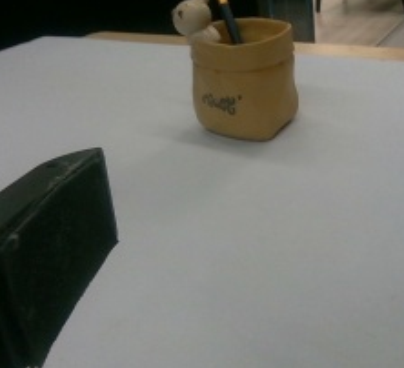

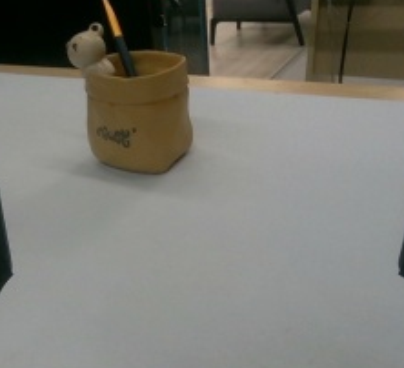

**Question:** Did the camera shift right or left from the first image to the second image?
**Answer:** Right.

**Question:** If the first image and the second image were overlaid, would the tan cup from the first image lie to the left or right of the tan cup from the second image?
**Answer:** Right.

